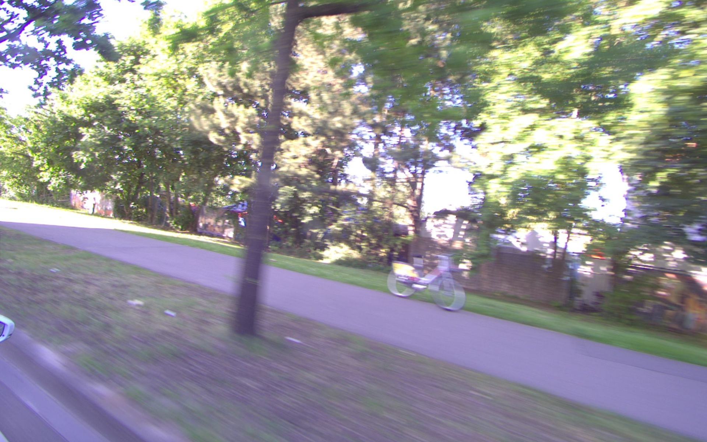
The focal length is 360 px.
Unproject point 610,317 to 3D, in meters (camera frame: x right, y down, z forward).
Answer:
(8.61, 2.80, 12.26)

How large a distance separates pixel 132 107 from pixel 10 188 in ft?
85.1

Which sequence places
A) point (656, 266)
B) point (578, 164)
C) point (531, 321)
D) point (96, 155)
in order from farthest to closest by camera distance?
point (96, 155)
point (656, 266)
point (578, 164)
point (531, 321)

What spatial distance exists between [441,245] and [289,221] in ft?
28.8

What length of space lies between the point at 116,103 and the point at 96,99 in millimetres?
1357

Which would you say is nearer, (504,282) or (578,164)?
(578,164)

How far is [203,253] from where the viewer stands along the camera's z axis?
10422 millimetres

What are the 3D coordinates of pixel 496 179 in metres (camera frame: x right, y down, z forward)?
(4.96, -1.73, 12.74)

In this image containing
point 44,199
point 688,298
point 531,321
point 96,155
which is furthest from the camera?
point 44,199

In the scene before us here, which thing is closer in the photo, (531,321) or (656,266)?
(531,321)

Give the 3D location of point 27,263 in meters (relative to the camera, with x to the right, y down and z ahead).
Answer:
(-5.83, 0.57, 6.47)

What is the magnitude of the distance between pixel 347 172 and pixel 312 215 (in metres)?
2.72

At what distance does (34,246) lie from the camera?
8.41m

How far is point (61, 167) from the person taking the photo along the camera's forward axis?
25.0 meters

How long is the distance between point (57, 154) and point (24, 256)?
63.2 ft

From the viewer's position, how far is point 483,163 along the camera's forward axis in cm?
1082

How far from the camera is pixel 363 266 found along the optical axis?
16.4 m

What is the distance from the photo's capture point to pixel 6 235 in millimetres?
9445

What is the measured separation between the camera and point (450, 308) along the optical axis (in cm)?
704

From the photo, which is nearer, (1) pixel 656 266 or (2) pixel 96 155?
(1) pixel 656 266

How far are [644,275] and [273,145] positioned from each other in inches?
523

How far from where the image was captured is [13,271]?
224 inches

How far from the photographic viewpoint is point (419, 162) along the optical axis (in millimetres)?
11421
